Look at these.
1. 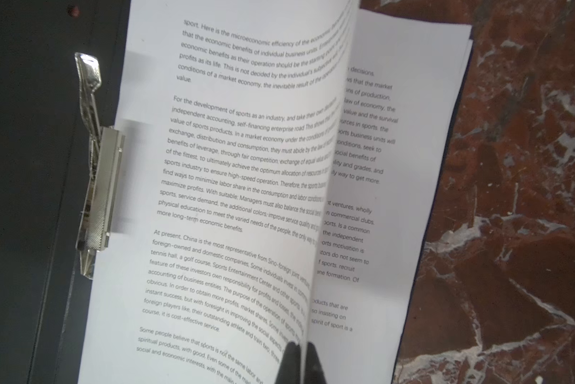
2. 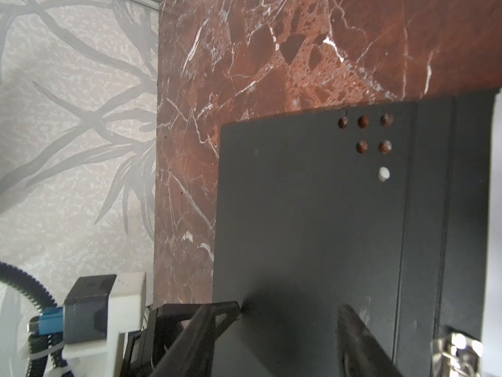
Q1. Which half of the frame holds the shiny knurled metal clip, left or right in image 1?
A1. Left.

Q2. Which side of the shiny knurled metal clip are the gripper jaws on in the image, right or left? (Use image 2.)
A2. Left.

